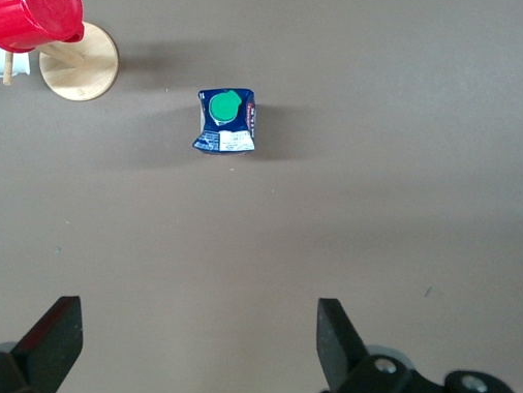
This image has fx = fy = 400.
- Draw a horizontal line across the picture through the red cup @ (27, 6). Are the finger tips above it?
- no
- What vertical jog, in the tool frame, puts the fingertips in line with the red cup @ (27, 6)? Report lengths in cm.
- up by 19.0cm
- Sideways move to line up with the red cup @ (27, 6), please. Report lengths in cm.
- left by 16.3cm
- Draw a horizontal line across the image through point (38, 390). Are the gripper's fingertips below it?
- no
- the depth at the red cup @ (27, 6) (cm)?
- 34.9cm
